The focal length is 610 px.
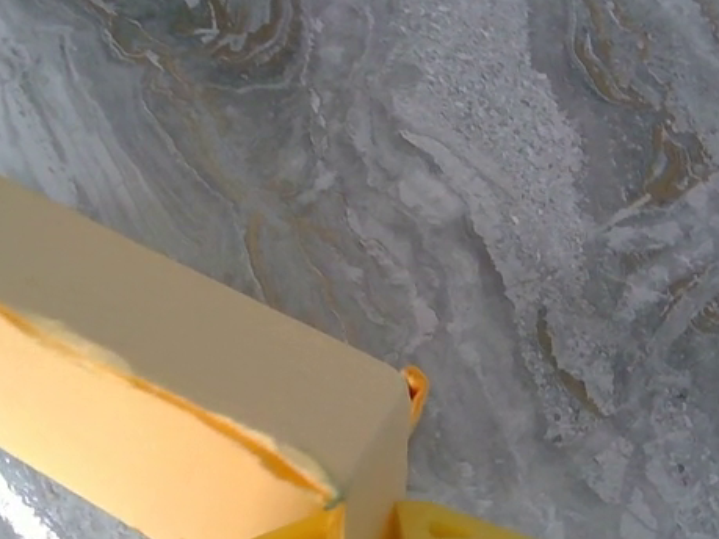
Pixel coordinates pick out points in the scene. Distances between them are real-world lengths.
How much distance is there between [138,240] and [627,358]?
171 mm

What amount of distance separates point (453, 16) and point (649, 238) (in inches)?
4.39

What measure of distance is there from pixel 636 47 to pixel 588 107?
3.2 centimetres

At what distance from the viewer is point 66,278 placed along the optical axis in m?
0.10

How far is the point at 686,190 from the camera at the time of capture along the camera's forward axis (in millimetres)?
213

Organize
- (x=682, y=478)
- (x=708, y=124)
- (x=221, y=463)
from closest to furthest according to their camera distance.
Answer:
(x=221, y=463)
(x=682, y=478)
(x=708, y=124)

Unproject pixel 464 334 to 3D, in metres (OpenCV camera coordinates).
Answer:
(0.035, 0.022, 0.202)

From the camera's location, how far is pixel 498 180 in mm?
218

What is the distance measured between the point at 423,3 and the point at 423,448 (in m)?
0.17

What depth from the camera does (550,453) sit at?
0.620 feet

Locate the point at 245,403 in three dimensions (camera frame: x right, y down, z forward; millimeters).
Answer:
(-15, 18, 81)

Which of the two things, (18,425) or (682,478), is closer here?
(18,425)

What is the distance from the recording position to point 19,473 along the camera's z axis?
19.6 cm

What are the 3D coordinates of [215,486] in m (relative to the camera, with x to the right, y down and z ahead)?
(-0.020, 0.031, 0.085)

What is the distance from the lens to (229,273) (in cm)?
21.3

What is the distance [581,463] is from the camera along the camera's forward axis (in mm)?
188

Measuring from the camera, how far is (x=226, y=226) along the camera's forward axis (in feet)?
0.71

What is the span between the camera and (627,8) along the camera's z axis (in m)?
0.24

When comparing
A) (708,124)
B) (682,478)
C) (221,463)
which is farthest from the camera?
(708,124)

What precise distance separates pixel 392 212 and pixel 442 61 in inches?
2.50

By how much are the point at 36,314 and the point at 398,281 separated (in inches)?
5.18

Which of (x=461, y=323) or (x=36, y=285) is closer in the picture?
(x=36, y=285)

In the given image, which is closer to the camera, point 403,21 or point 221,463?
point 221,463
